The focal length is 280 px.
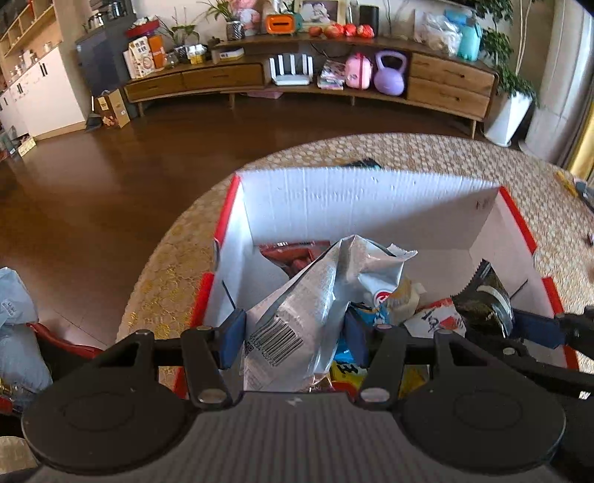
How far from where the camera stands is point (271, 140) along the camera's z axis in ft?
4.622

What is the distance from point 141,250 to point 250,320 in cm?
109.5

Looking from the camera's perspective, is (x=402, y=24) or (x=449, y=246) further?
(x=402, y=24)

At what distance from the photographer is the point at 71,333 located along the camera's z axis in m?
0.813

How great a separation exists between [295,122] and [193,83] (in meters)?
0.770

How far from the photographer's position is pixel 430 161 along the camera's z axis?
0.424 m

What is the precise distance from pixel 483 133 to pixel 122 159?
233.8 cm

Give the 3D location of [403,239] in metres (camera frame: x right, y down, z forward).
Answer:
(0.125, -0.009, 0.301)

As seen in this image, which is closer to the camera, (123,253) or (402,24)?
(123,253)

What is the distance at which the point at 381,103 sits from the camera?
158.3 cm

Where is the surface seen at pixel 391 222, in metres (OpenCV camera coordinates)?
(0.104, -0.027, 0.284)

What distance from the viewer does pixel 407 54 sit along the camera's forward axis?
1.143m

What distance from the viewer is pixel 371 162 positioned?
39.6 cm

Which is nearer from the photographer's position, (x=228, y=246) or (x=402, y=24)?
(x=228, y=246)

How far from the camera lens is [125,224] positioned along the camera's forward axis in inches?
44.89

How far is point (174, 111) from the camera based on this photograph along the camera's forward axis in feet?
5.852

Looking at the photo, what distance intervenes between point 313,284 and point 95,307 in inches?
44.05
